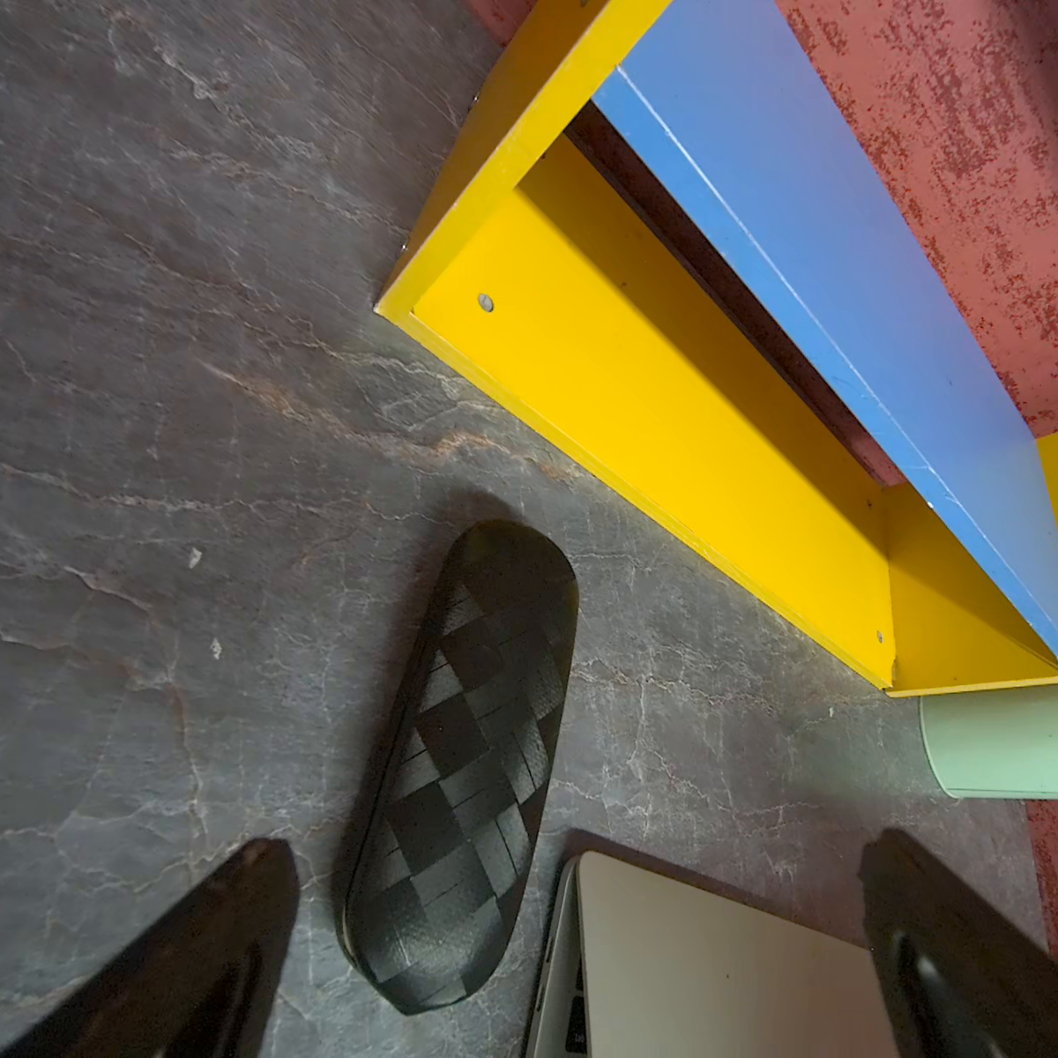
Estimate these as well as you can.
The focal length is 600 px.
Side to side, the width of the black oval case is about 0.06 m.
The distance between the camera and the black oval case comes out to 0.20 m.
